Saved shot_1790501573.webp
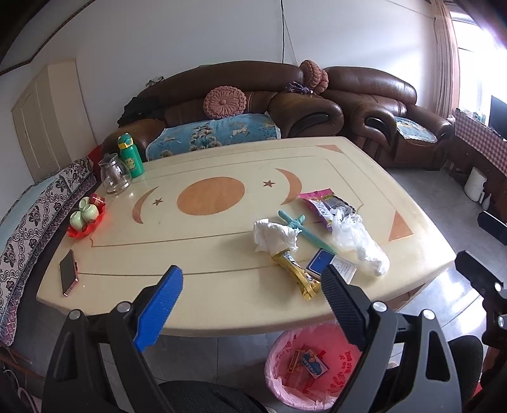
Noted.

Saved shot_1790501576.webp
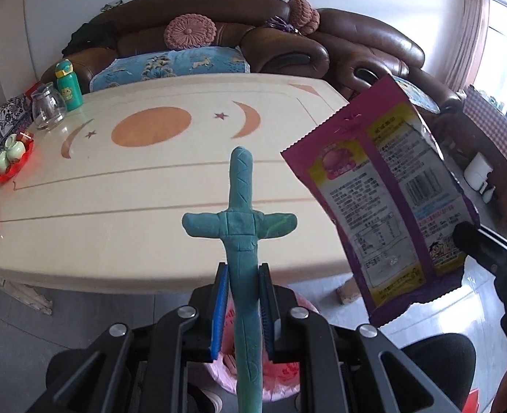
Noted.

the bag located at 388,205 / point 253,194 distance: 25 centimetres
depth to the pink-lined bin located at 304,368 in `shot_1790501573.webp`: 51 centimetres
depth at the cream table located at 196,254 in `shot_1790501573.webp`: 41 centimetres
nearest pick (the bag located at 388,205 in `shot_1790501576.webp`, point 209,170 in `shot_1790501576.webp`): the bag located at 388,205 in `shot_1790501576.webp`
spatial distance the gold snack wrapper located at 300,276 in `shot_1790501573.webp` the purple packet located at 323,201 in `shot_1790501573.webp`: 25 centimetres
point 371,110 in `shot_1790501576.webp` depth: 13 centimetres
